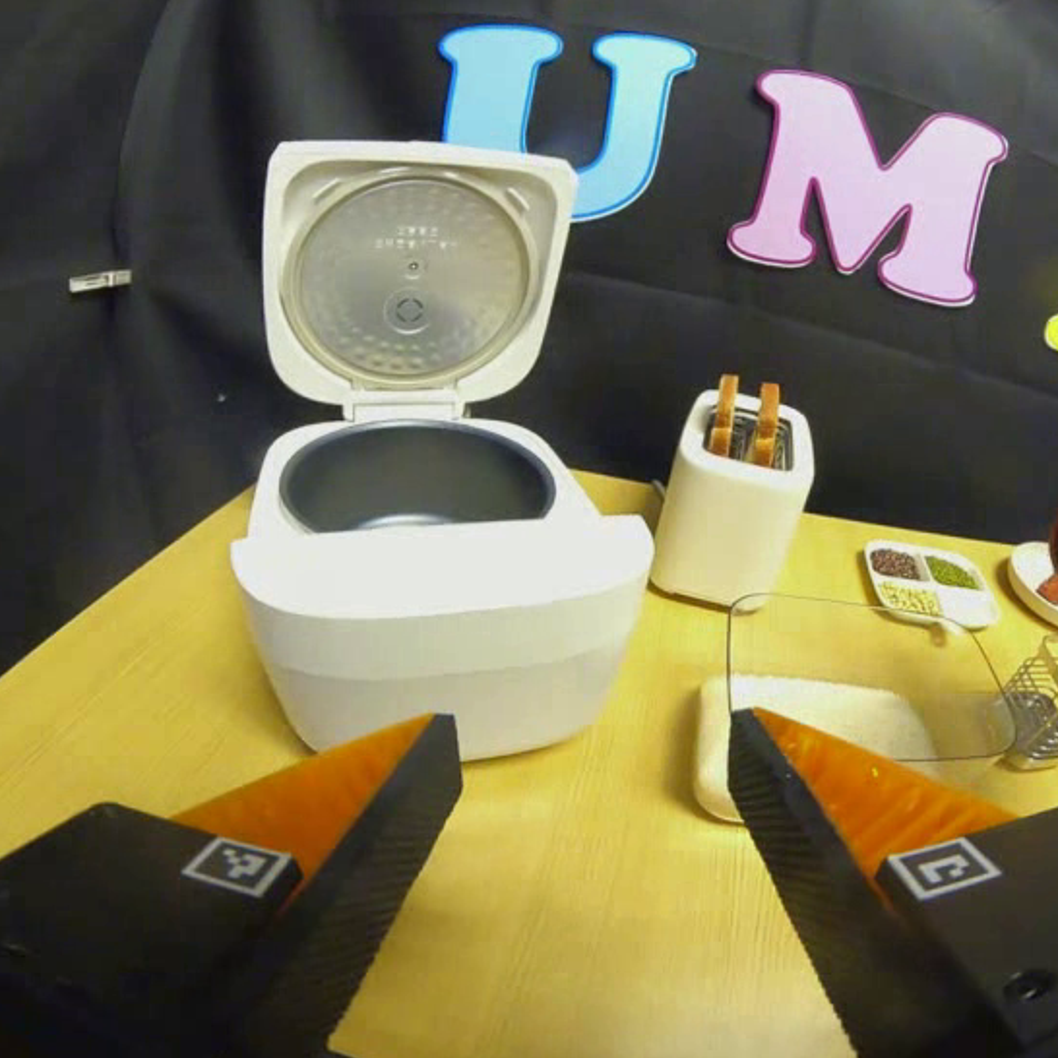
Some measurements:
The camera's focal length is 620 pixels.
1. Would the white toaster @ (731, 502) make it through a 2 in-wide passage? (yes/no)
no
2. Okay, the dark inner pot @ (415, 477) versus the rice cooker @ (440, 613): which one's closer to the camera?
rice cooker
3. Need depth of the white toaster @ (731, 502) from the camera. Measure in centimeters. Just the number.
51.6
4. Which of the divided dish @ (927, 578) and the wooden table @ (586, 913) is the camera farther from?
divided dish
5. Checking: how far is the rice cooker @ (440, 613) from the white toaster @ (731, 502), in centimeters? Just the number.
31.5
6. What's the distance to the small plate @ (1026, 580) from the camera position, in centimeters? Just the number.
61.4
